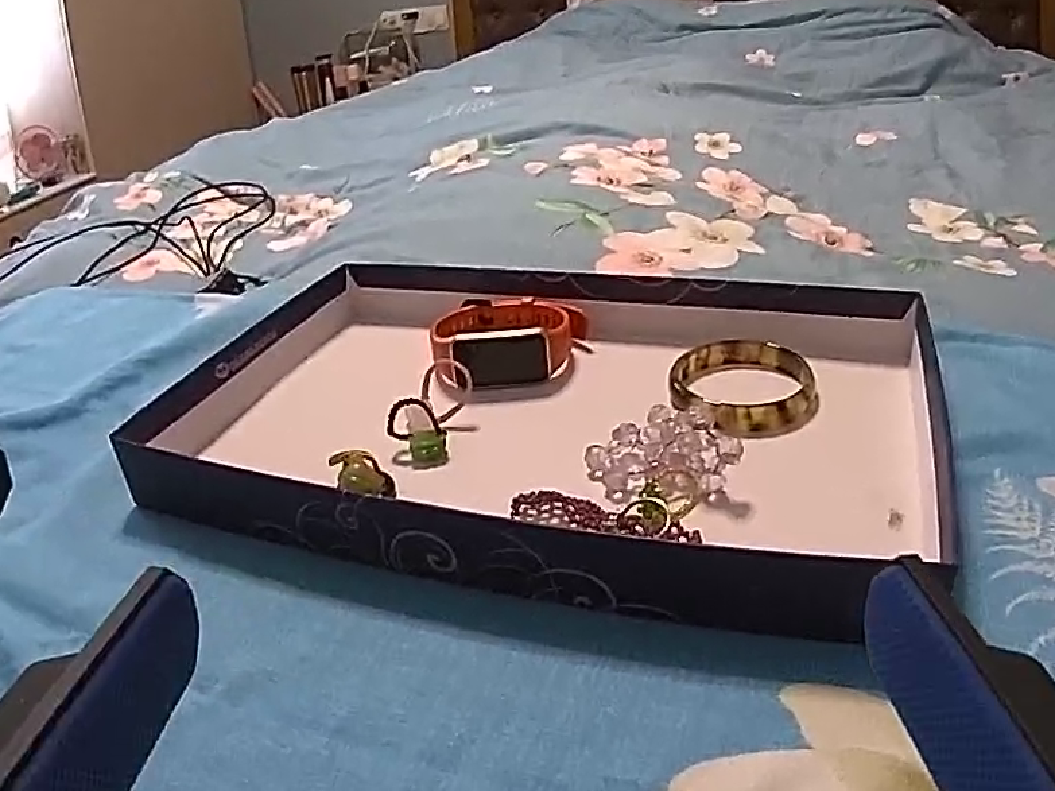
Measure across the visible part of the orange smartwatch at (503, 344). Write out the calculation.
Actual size ≈ 6.6 cm
Edges: (432, 346), (578, 342)
Apparent size = √((578 - 432)² + (346 - 342)²) = 146 px
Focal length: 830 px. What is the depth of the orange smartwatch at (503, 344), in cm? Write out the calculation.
Distance from the camera = focal length · actual size / apparent size = 830 · 6.6 / 146 = 37.5 cm
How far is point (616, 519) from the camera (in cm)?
27.3
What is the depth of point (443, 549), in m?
0.249
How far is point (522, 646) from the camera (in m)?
0.229
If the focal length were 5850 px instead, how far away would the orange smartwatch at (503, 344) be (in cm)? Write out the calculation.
Distance from the camera = focal length · actual size / apparent size = 5850 · 6.6 / 146 = 264.5 cm
